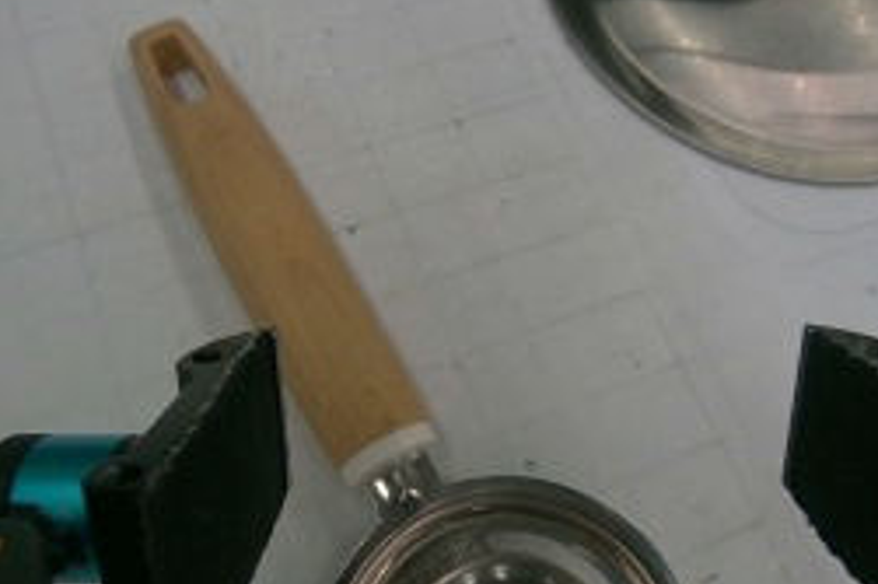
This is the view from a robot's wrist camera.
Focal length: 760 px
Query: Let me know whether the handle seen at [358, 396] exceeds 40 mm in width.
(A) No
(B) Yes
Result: (A)
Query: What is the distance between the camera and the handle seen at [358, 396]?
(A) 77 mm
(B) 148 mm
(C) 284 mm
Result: (B)
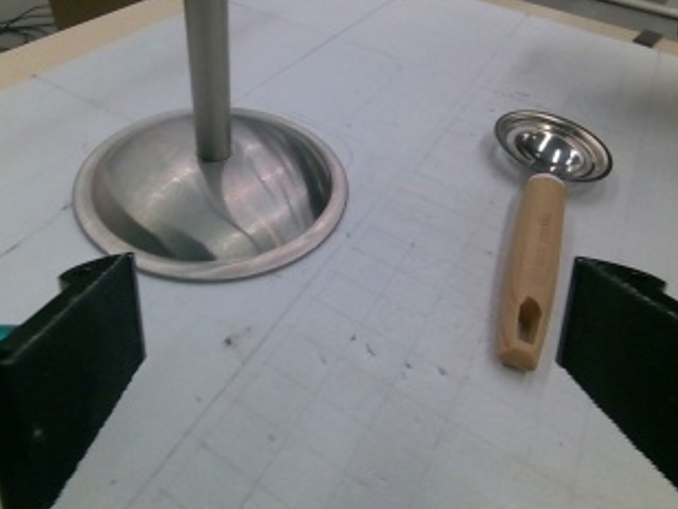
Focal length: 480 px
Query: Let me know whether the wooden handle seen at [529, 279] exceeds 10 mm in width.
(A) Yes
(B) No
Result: (A)
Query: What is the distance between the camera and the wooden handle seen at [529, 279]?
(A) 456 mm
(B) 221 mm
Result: (B)
